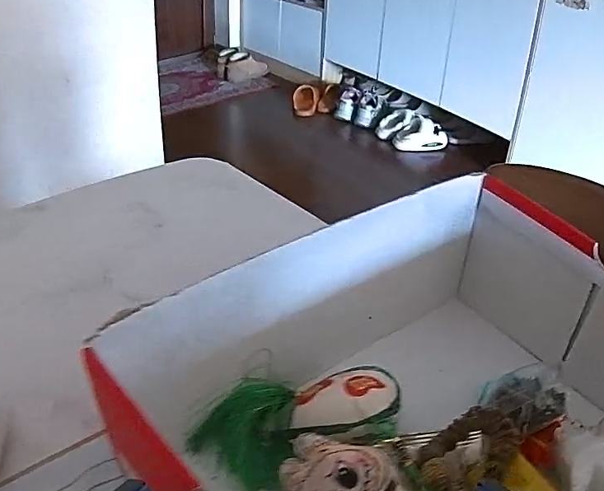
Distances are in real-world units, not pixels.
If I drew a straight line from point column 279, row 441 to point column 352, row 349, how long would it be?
approx. 3.7 inches

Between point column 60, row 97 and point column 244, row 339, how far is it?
approx. 42.1 inches

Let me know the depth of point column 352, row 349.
approx. 15.8 inches

